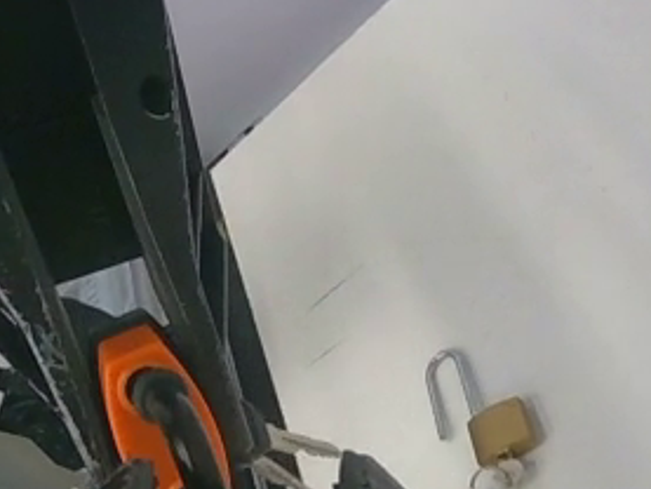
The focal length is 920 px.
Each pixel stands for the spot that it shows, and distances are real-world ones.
> Straight-line distance, the spot at pixel (247, 10) to the spot at pixel (572, 57)? Roughly is fine.
roughly 309 mm
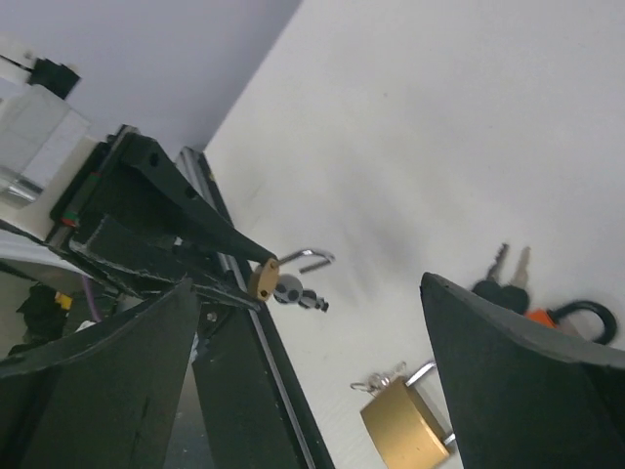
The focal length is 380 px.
> Straight-line distance, the spot at pixel (371, 323) to the spot at pixel (258, 48)? Roughly is fine.
roughly 570 mm
